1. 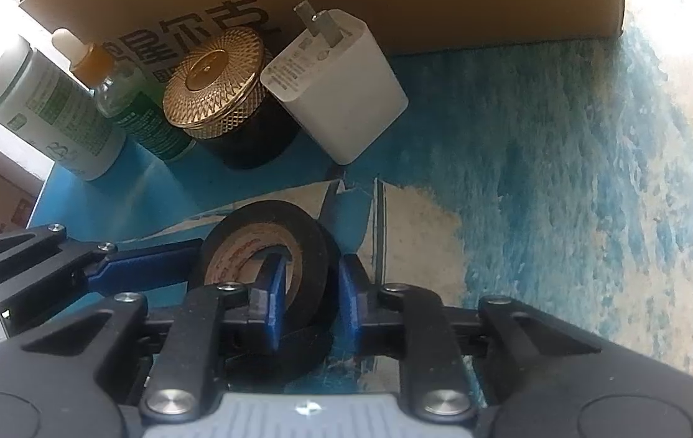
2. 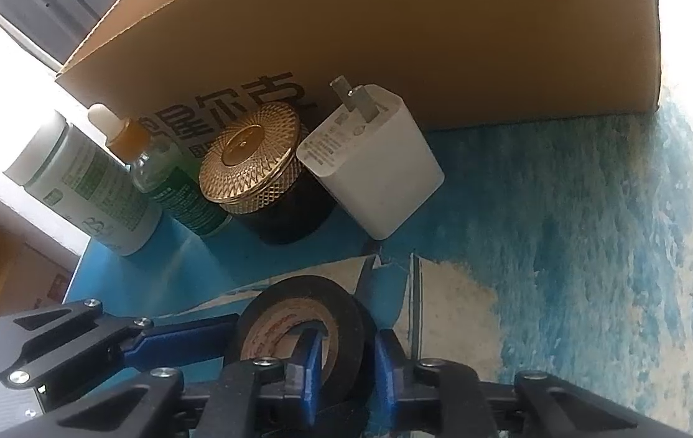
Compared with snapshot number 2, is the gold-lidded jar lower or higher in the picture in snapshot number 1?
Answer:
Higher.
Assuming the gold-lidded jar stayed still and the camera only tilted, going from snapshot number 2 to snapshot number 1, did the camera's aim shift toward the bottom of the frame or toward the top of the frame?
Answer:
Toward the bottom of the frame.
